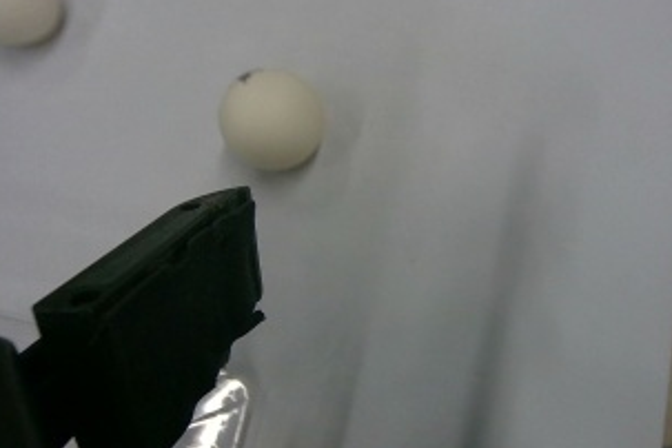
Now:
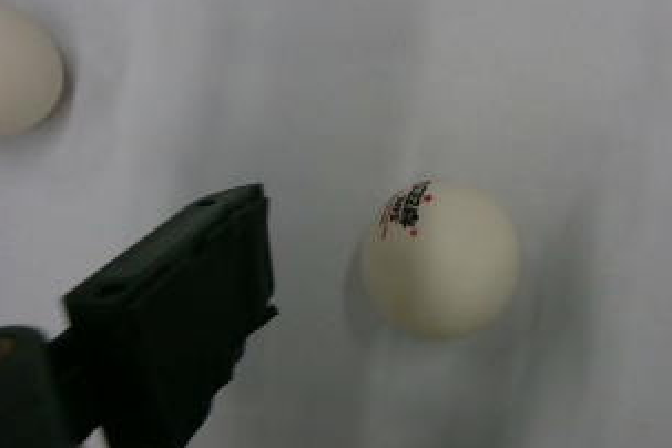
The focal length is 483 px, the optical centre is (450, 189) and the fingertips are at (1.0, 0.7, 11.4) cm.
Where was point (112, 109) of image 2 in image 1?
[87, 40]
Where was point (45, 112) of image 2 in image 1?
[41, 31]
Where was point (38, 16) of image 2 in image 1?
out of view
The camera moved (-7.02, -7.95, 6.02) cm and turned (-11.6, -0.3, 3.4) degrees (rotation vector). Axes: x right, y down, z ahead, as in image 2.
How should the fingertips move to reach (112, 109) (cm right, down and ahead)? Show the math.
Match in image 1: (87, 40)
Lens distortion: small
Corrected for the turn = (87, 40) rotated by (11.6, 0.3, -3.4) degrees = (49, -50)
Disparity in y = -50 - 109 = -159 px
Pixels from centre = -50 - 189 = -239 px
Depth = (focal length * move down - pixels from centre * move ahead) / disparity = (483 * (-7.95) - (-239) * 6.02) / (-159) = (-3839.85 - (-1438.78)) / (-159) = -2401.07 / (-159) = 15.1 cm
Right of the camera = (x - centre x) * depth / focal length = (112 - 450) * 15.1 / 483 = -10.6 cm
Down from the camera = (y - centre y) * depth / focal length = (109 - 189) * 15.1 / 483 = -2.5 cm
From the fingertips = (right, down, depth) - fingertips = (-10.6, -2.5, 15.1) - (1.0, 0.7, 11.4) = (-11.6, -3.2, 3.7) cm
Would closing now pinch that exact spot? no
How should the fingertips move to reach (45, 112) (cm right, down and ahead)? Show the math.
Match in image 1: (41, 31)
Lens distortion: small
Corrected for the turn = (41, 31) rotated by (11.6, 0.3, -3.4) degrees = (-3, -58)
Disparity in y = -58 - 112 = -170 px
Pixels from centre = -58 - 189 = -247 px
Depth = (focal length * move down - pixels from centre * move ahead) / disparity = (483 * (-7.95) - (-247) * 6.02) / (-170) = (-3839.85 - (-1486.94)) / (-170) = -2352.91 / (-170) = 13.8 cm
Right of the camera = (x - centre x) * depth / focal length = (45 - 450) * 13.8 / 483 = -11.6 cm
Down from the camera = (y - centre y) * depth / focal length = (112 - 189) * 13.8 / 483 = -2.2 cm
From the fingertips = (right, down, depth) - fingertips = (-11.6, -2.2, 13.8) - (1.0, 0.7, 11.4) = (-12.6, -2.9, 2.4) cm
Would closing now pinch that exact spot? no
